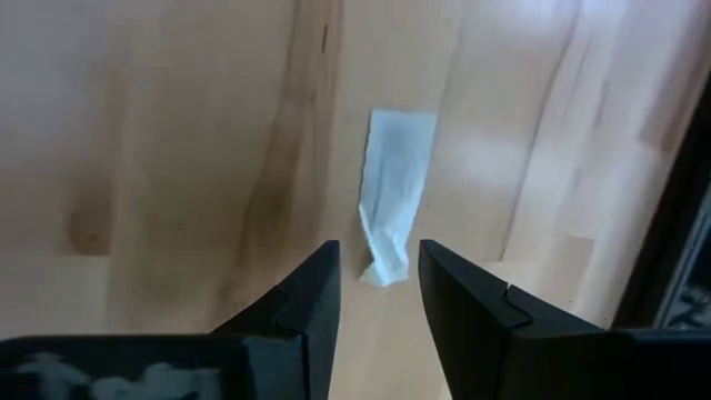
[request] depth from camera for the bare table near (167, 132)
Report lengths in meters. Just the number.
[reply] 0.086
[request] At what distance from the camera does the spot at pixel (531, 185) appear? Report lengths in meters. Just the number.
[reply] 0.155
[request] From where the camera is, is the pale bluish-white packet near (393, 190) the more distant one compared to the spot at pixel (221, 132)? (Y/N)
[reply] Y
[request] Who's farther from the camera here, the spot at pixel (591, 281) or the spot at pixel (34, 267)?
[reply] spot at pixel (591, 281)
